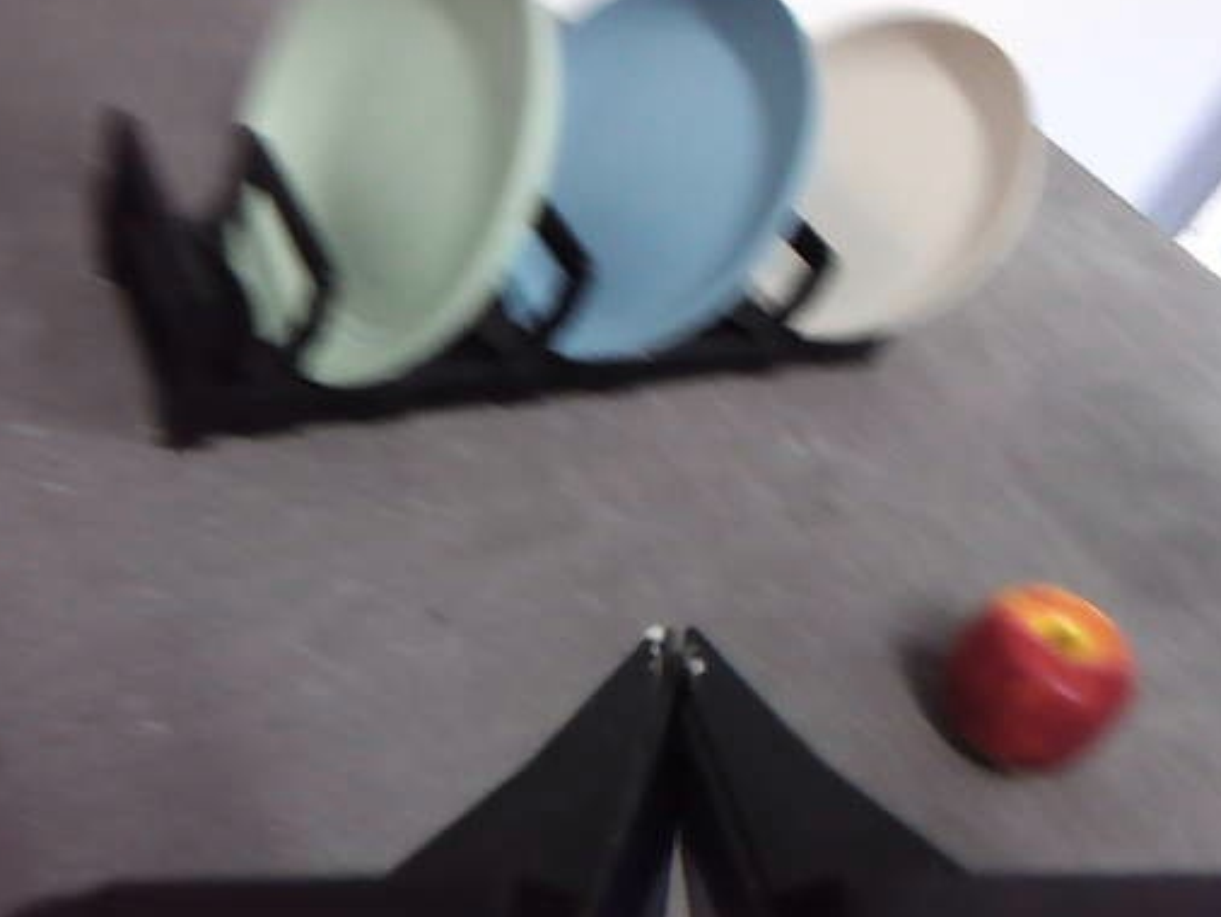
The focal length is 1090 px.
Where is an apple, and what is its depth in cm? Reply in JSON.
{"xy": [1036, 674], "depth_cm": 41.8}
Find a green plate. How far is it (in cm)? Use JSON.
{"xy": [396, 129], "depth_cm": 47.3}
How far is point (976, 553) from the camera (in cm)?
55.3
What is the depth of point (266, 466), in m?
0.43
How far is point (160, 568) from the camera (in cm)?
38.1
